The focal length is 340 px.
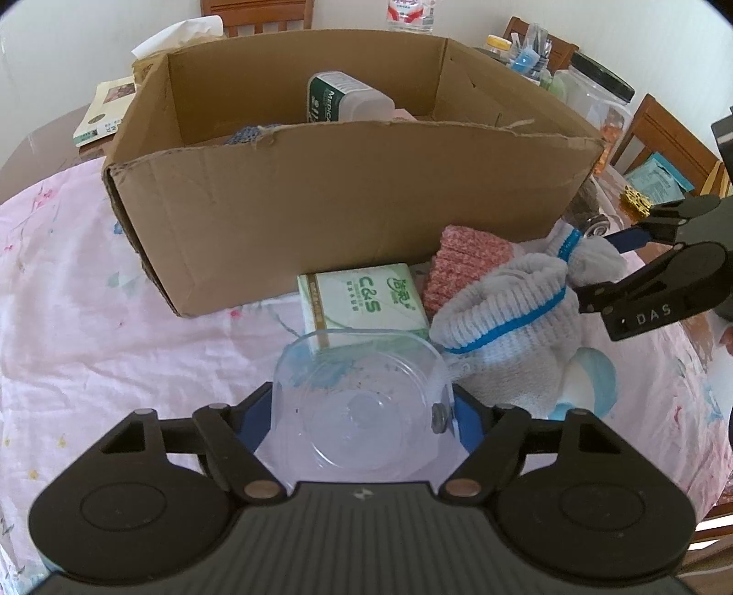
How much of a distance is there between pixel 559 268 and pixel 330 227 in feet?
0.353

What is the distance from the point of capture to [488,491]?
0.056m

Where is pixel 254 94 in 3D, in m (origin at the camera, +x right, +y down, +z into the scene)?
(-0.103, -0.203, 0.266)

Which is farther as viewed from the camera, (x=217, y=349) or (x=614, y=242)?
(x=614, y=242)

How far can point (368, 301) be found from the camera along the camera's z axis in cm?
17.8

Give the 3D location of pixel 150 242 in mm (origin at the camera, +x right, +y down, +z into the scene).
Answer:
(-93, -29, 127)

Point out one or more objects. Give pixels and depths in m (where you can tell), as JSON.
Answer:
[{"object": "clear cup", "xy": [355, 403]}, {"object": "pink knit", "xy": [467, 261], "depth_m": 0.179}, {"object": "white glove", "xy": [591, 259], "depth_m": 0.200}, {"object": "pink cloth", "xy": [114, 330], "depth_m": 0.169}, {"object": "bottle", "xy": [339, 99], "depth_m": 0.239}, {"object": "tissue pack", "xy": [362, 307], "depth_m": 0.175}]

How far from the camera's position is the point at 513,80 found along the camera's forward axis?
227mm

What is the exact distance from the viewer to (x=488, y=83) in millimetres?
256

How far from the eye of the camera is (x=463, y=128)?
5.11 inches

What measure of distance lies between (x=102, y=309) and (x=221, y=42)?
0.781 feet

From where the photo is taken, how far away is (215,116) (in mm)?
268

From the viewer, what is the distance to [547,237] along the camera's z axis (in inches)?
10.16

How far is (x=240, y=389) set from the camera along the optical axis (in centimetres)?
16.4

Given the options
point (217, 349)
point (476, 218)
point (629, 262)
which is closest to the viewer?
point (217, 349)

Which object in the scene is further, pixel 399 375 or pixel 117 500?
pixel 399 375

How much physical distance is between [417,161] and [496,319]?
0.253 feet

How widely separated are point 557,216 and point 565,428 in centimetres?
21.2
